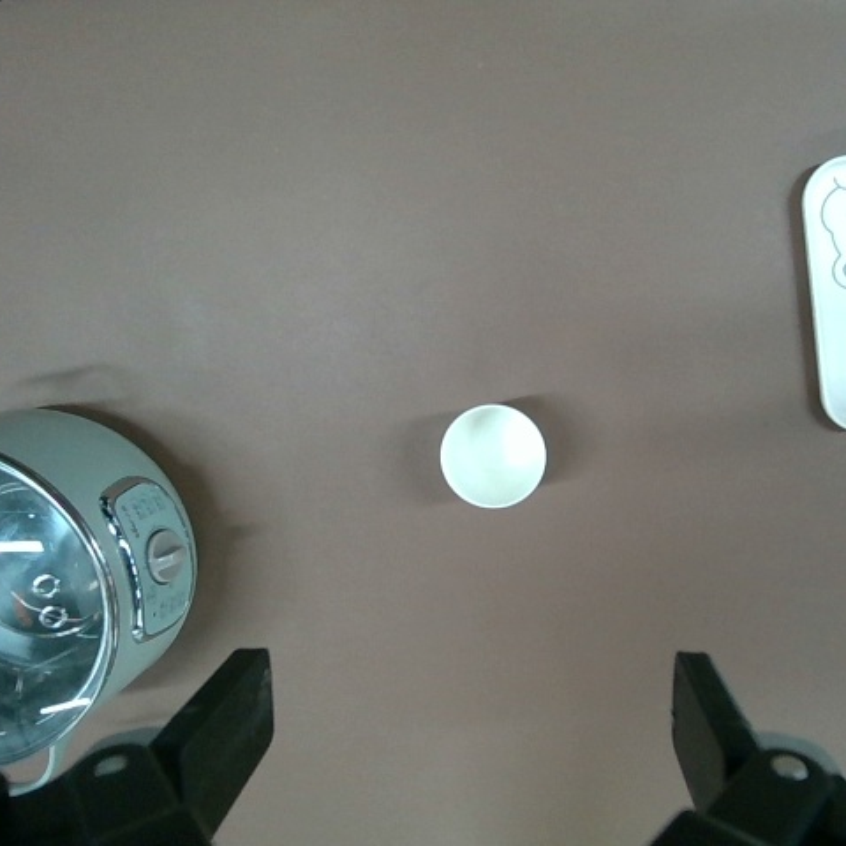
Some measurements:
Question: After a 18 inches push forward along its pointing axis, is the end effector still shy of the white cup at (492, 457)?
A. Yes
B. No
Answer: B.

Question: Can you confirm the jaws are lined up with the white cup at (492, 457) to within 1 inch?
A. Yes
B. No
Answer: A.

